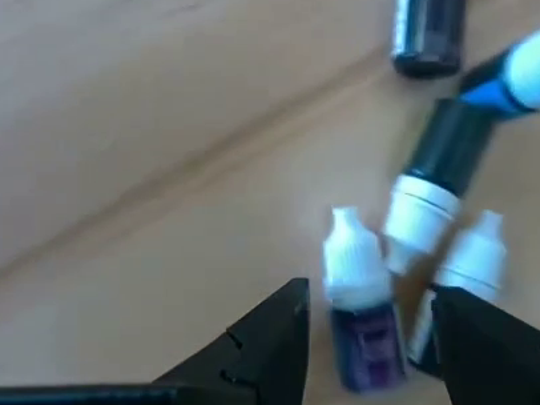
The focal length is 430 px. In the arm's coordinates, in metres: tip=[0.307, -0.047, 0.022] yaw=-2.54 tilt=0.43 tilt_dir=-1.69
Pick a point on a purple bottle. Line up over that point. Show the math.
Purple bottle: at (361, 317)
Spot straight below the gripper: (375, 298)
Offset right in the picture ≈ -0.004 m
Offset up in the picture ≈ -0.004 m
Picture right, in the arm's axes = (cos(yaw), sin(yaw)) = (cos(-2.54), sin(-2.54)) = (-0.824, -0.566)
Picture up, in the arm's axes = (-sin(yaw), cos(yaw)) = (0.566, -0.824)
Move = offset right × picture right + offset up × picture up = -0.004 × (-0.824, -0.566) + (-0.004) × (0.566, -0.824) = (0.001, 0.006) m
Goal = tip + move = (0.307, -0.047) + (0.001, 0.006) = (0.308, -0.041) m
Length of the move = √(0.001² + 0.006²) = 0.006 m
Lined up before moving (within 0.02 m)? 0.006 < 0.02, so yes
